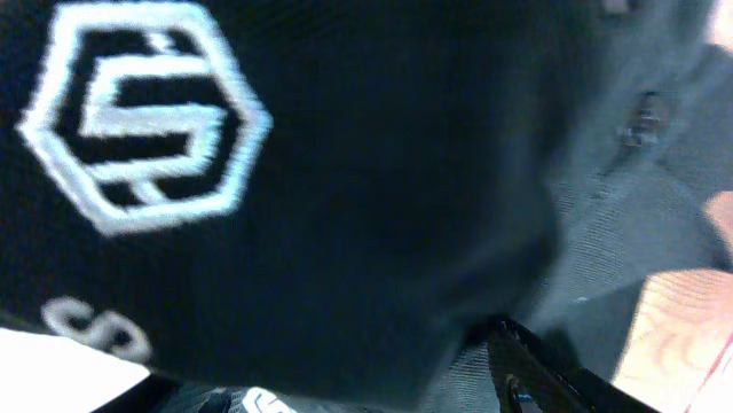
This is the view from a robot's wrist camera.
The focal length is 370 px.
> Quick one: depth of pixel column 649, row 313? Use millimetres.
about 309 mm
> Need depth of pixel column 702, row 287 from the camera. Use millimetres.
about 363 mm
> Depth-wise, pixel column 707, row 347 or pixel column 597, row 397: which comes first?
pixel column 597, row 397
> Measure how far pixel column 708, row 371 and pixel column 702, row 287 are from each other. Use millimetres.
about 280 mm
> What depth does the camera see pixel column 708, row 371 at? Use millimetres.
about 532 mm
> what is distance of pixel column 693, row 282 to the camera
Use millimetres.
about 343 mm
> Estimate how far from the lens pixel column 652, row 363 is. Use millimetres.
about 368 mm
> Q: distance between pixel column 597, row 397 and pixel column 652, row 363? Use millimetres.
about 412 mm
